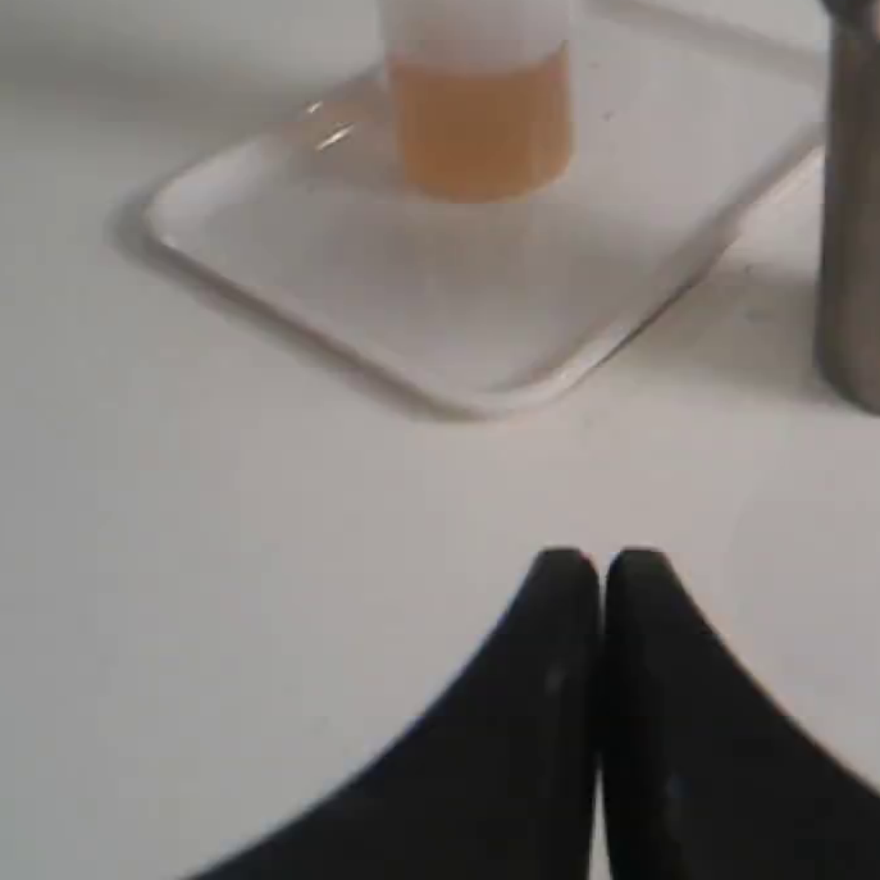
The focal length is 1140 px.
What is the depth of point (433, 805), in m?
0.071
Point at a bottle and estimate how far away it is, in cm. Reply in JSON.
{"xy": [472, 10], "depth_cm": 40.6}
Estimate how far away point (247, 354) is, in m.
0.387
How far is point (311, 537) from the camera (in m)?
0.327
